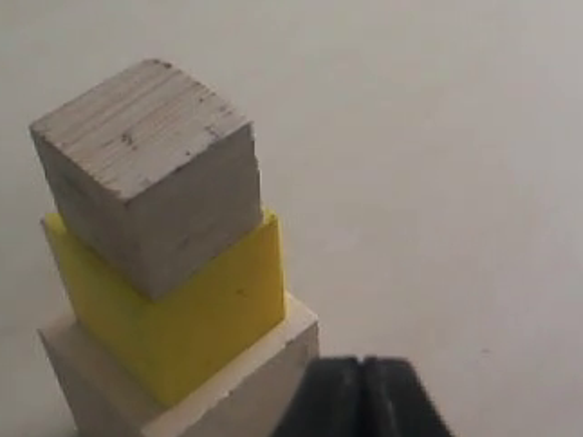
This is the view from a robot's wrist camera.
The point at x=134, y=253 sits 11.0 inches from the camera.
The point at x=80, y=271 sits 12.6 inches from the camera.
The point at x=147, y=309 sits 11.7 inches from the camera.
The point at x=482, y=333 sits 17.8 inches from the camera.
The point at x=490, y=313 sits 18.1 inches from the camera.
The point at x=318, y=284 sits 18.9 inches from the camera.
